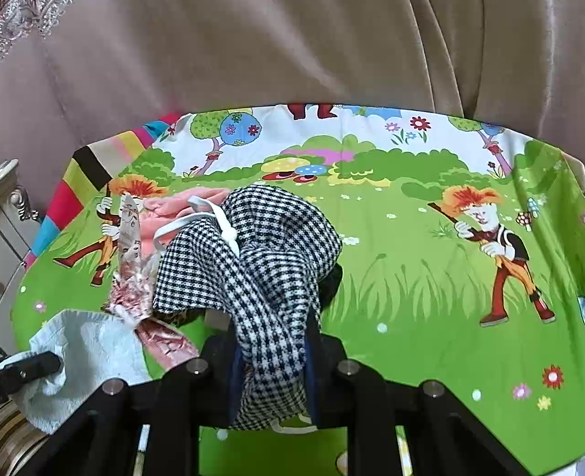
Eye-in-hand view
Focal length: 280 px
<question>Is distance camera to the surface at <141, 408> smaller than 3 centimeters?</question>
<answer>No</answer>
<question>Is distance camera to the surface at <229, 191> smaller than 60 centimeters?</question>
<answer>Yes</answer>
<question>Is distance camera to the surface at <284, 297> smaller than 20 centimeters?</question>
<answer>Yes</answer>
